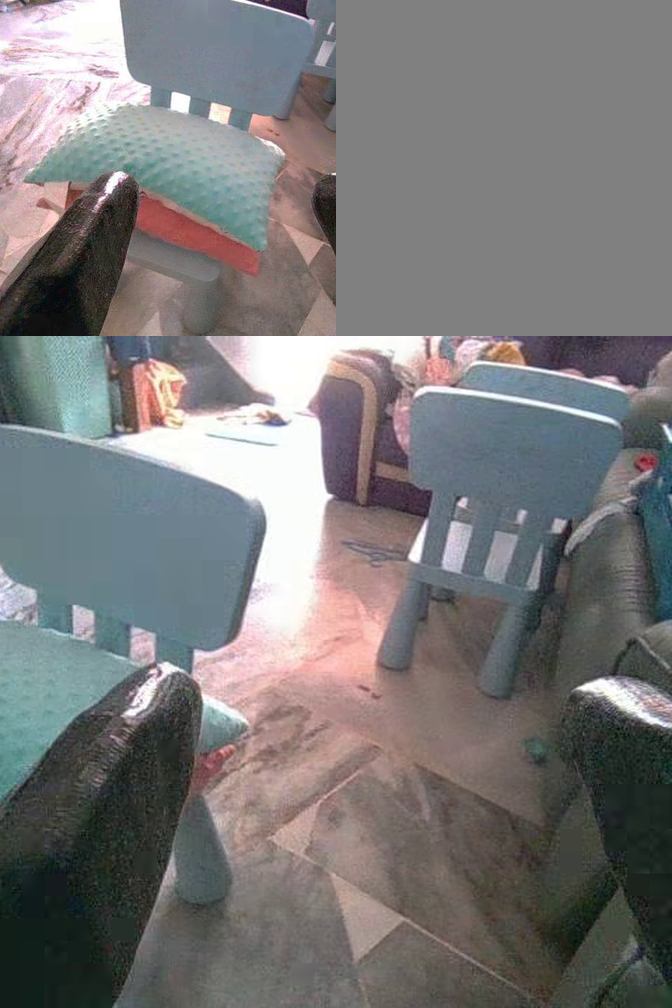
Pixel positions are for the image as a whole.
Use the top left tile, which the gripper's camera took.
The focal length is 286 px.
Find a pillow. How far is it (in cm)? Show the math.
Location: (166, 157)
Edges: (65, 135), (271, 196)
Apparent span = √((271 − 65)² + (196 − 135)²) = 215 px
Real span ≈ 36.9 cm
Distance from the camera = focal length × real span / apparent span = 286 × 36.9 / 215 = 49.1 cm
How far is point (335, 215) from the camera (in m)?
0.091
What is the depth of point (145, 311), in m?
0.756
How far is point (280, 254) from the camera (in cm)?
90.1
